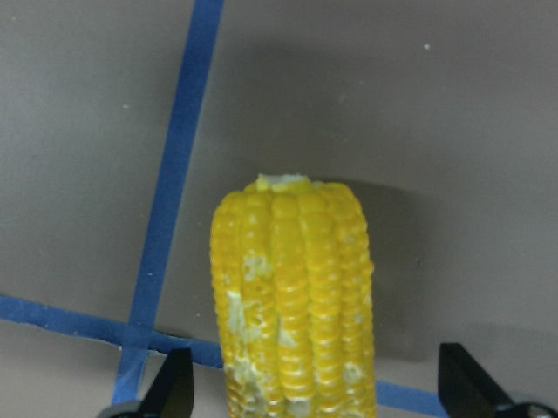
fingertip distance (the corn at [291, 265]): 0.068 m
